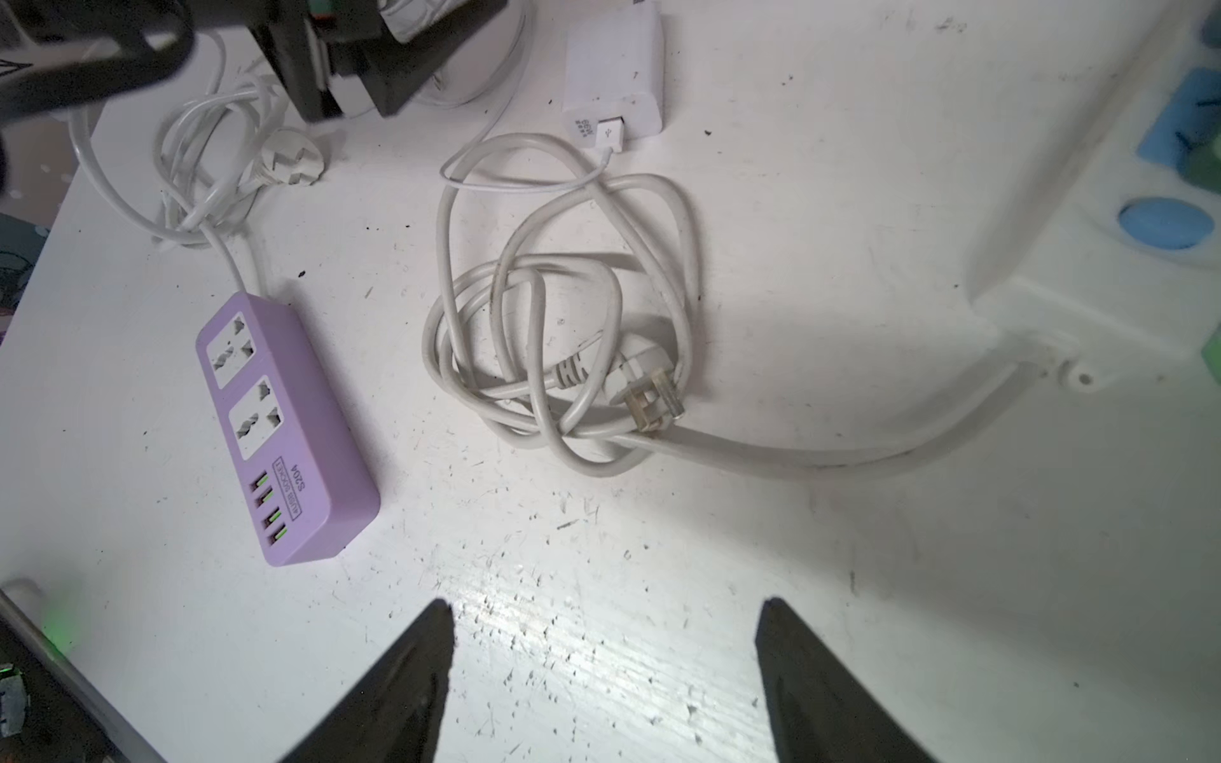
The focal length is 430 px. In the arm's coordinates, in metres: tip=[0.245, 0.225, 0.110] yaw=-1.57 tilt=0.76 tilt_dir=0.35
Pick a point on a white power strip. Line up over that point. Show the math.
White power strip: at (1091, 265)
Spot straight below the gripper: (675, 553)
Offset right in the image ~ 0.145 m
Offset up in the image ~ 0.092 m
Image right, in the arm's axes = (cos(yaw), sin(yaw)) = (cos(-1.57), sin(-1.57)) = (0.001, -1.000)
Image up, in the arm's axes = (-sin(yaw), cos(yaw)) = (1.000, 0.001)
Move = offset right * image right + offset up * image up = 0.145 * (0.001, -1.000) + 0.092 * (1.000, 0.001) = (0.092, -0.145) m
Goal = tip + move = (0.245, 0.225) + (0.092, -0.145) = (0.337, 0.080) m
Distance to move = sqrt(0.092**2 + (-0.145)**2) = 0.172 m
Already lined up (within 0.02 m)? 0.172 >= 0.02, so no
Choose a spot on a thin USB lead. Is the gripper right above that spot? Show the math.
Thin USB lead: at (610, 134)
Spot straight below the gripper: (675, 553)
Offset right in the image ~ -0.024 m
Offset up in the image ~ 0.195 m
Image right, in the arm's axes = (cos(yaw), sin(yaw)) = (cos(-1.57), sin(-1.57)) = (0.001, -1.000)
Image up, in the arm's axes = (-sin(yaw), cos(yaw)) = (1.000, 0.001)
Move = offset right * image right + offset up * image up = -0.024 * (0.001, -1.000) + 0.195 * (1.000, 0.001) = (0.195, 0.024) m
Goal = tip + move = (0.245, 0.225) + (0.195, 0.024) = (0.440, 0.249) m
Distance to move = sqrt(0.195**2 + 0.024**2) = 0.196 m
Lined up (within 0.02 m)? 0.196 >= 0.02, so no
